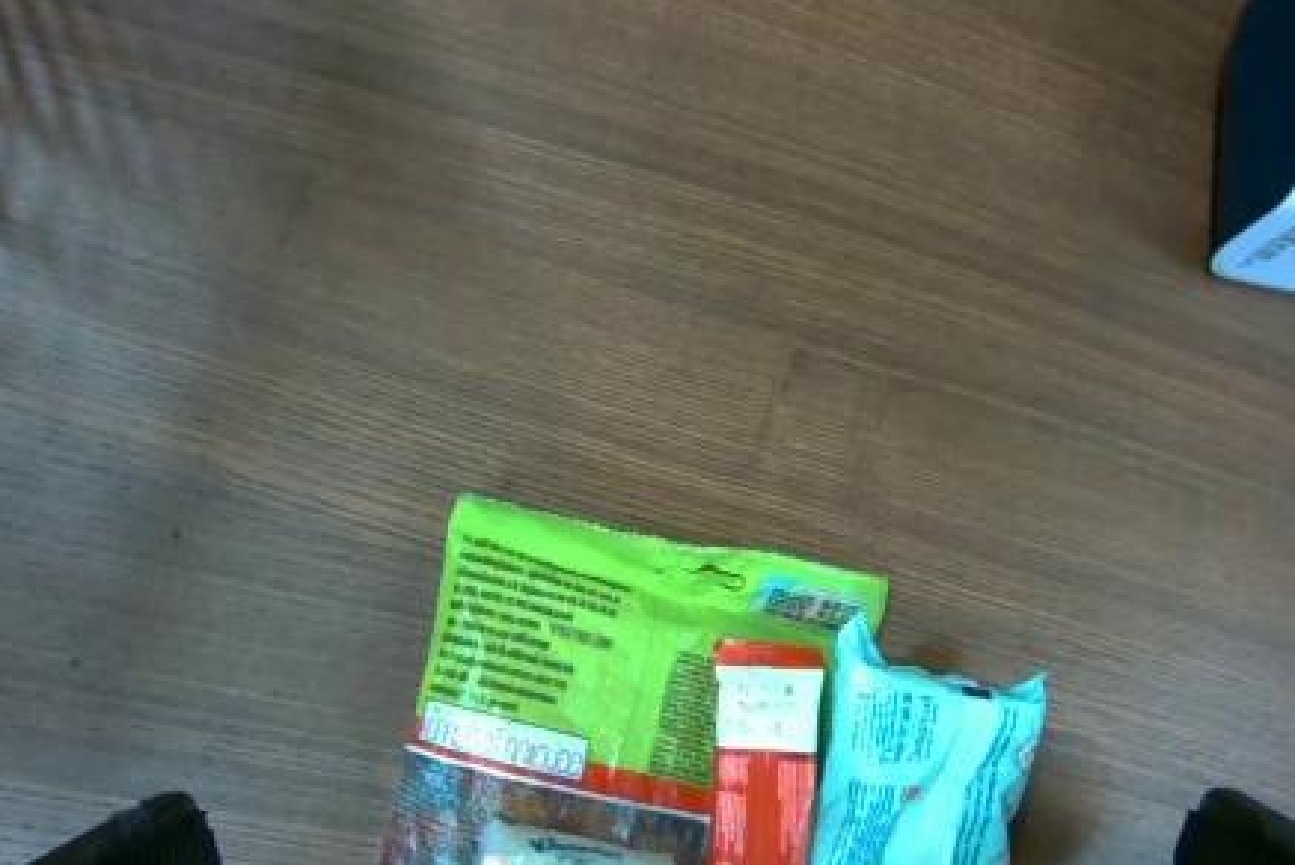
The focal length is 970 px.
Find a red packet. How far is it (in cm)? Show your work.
Location: (770, 676)
Edge pixels: (715, 838), (810, 842)
Size in the image = sqrt((810 - 715)^2 + (842 - 838)^2) = 95 px
Actual size ≈ 2.8 cm
Depth = focal length * actual size / size in the image = 970 * 2.8 / 95 = 28.6 cm
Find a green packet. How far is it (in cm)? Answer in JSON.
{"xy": [586, 607], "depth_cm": 28.6}
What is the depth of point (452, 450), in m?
0.30
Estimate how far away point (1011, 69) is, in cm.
36.0
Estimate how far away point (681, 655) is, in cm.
29.2
